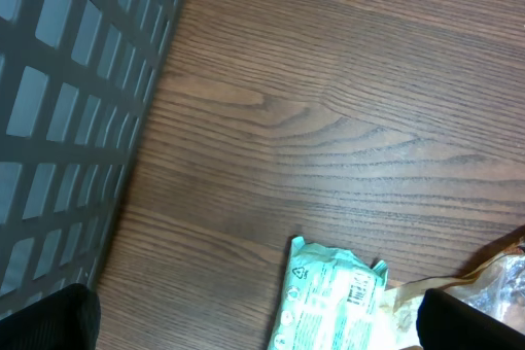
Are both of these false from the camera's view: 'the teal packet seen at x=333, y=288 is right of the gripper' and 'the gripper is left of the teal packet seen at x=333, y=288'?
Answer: no
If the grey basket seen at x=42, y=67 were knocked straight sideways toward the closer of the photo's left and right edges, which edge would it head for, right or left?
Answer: left
